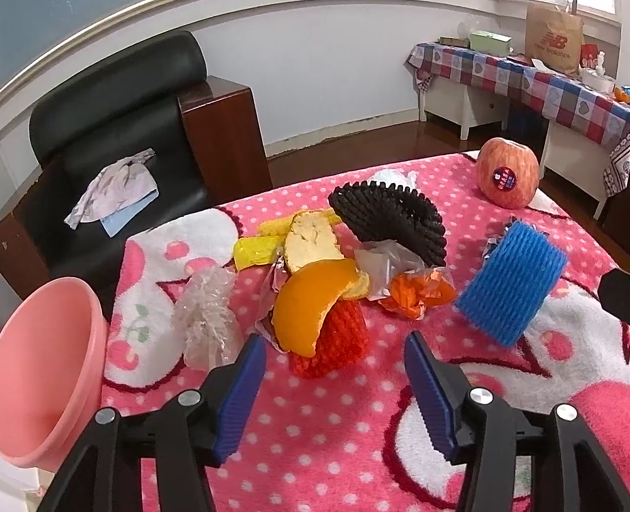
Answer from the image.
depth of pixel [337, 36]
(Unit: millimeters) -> 1274
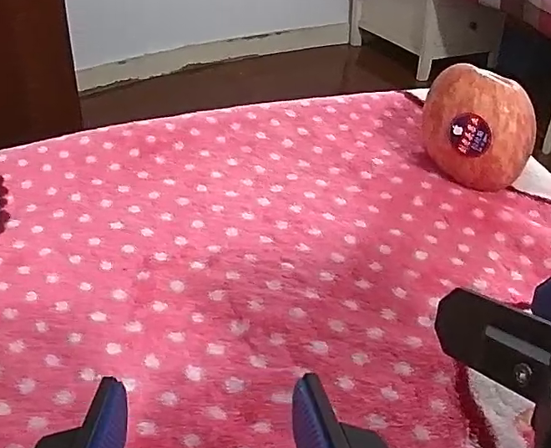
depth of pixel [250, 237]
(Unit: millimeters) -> 274
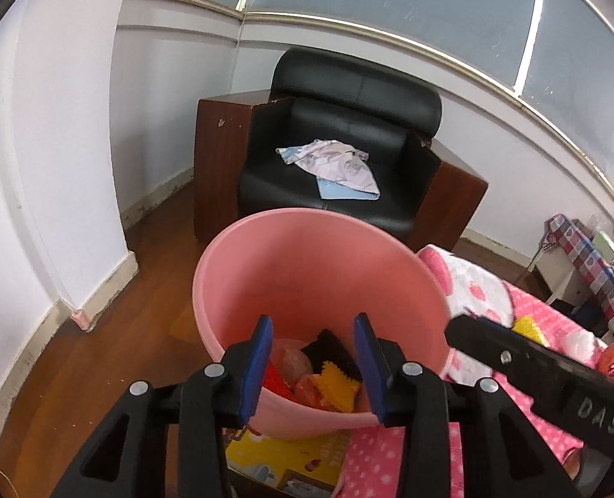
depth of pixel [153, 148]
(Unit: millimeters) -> 955
